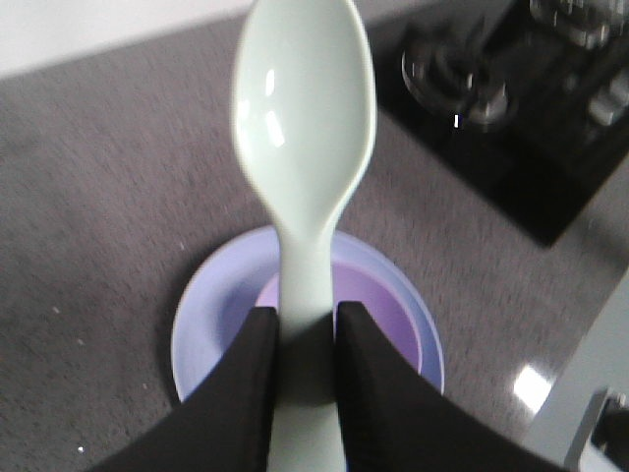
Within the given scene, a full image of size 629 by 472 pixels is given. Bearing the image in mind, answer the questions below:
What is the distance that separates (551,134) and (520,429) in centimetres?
40.8

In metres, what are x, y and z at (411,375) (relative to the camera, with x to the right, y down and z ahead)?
(0.019, 0.028, 0.086)

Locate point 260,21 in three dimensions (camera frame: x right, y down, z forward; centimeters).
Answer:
(-1.2, -5.5, 14.1)

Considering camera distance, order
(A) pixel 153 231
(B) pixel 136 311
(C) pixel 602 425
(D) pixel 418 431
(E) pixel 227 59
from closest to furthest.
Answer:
(D) pixel 418 431
(B) pixel 136 311
(A) pixel 153 231
(C) pixel 602 425
(E) pixel 227 59

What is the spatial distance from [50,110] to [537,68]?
67.7cm

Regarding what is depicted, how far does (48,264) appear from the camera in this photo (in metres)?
0.387

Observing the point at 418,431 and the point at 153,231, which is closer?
the point at 418,431

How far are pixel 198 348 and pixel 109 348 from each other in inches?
2.58

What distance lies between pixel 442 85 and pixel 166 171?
375mm

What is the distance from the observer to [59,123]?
46.4 centimetres

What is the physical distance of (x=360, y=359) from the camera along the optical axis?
3.57 inches

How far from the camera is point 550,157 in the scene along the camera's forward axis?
24.95 inches

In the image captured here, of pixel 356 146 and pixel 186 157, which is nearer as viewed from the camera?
pixel 356 146

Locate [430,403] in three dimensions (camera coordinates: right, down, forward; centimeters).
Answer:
(2.0, 3.0, 7.6)

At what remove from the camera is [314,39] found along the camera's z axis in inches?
5.47

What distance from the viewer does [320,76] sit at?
13.6 centimetres

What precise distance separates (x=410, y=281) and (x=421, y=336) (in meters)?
0.062

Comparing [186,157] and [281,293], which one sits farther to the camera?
[186,157]

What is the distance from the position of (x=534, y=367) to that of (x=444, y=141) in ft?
0.907

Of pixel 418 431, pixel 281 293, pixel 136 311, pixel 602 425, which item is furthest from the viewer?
pixel 602 425

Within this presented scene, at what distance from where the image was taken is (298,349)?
11.0 centimetres

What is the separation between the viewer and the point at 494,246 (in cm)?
53.0

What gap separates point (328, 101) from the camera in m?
0.135
